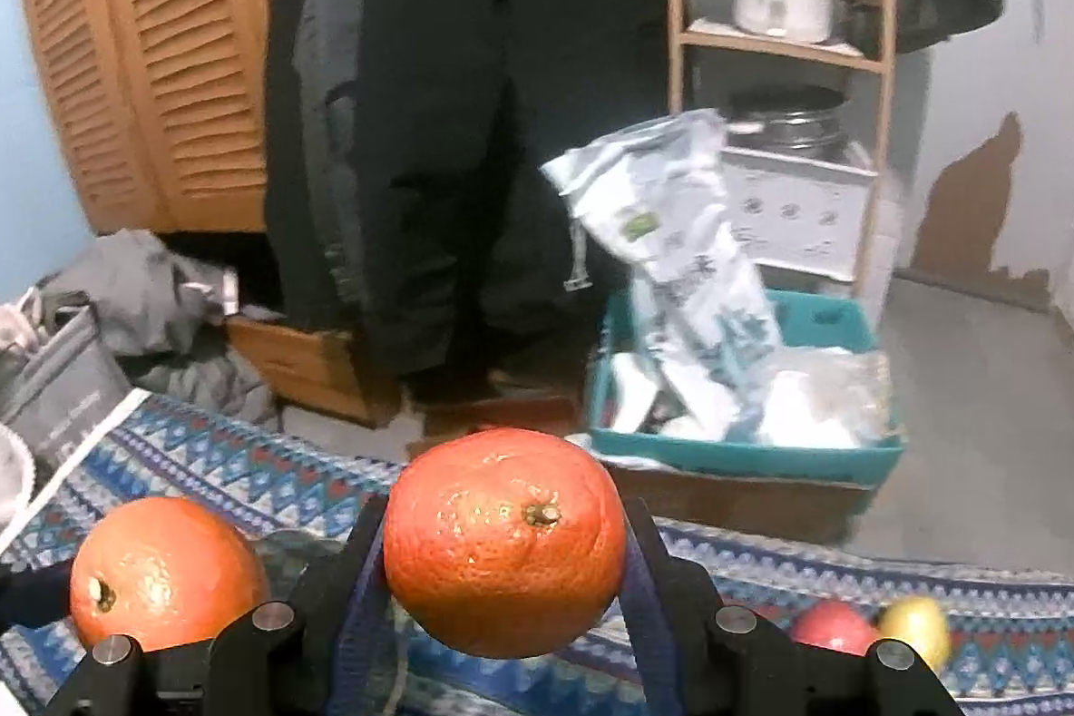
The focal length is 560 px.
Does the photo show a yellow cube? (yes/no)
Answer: no
